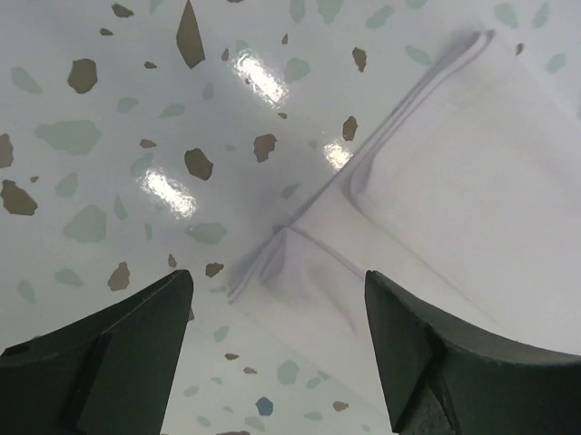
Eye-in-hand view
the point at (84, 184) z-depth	20.2 centimetres
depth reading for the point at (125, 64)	18.8 centimetres
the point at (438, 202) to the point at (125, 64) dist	19.5 centimetres
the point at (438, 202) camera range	21.6 centimetres
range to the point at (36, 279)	21.4 centimetres
